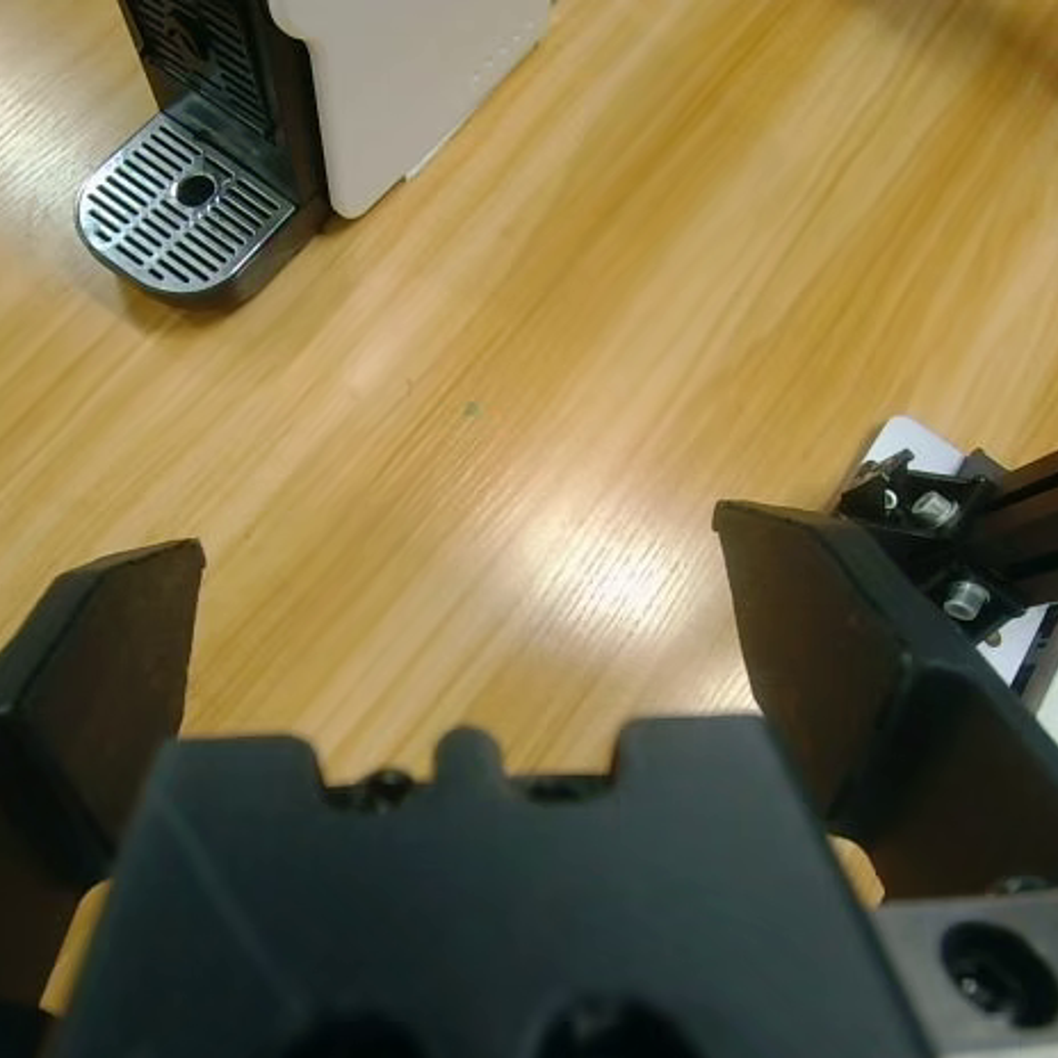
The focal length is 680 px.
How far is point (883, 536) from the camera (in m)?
0.303
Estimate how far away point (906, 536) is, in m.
0.295
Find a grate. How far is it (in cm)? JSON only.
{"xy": [172, 210], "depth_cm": 30.9}
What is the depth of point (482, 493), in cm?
31.9
